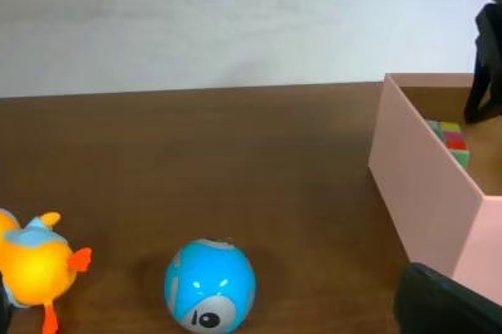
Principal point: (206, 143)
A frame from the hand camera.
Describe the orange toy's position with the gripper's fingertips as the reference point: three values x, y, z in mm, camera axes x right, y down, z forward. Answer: (-117, 41, 177)
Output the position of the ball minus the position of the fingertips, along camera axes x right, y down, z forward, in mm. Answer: (3, 44, 149)
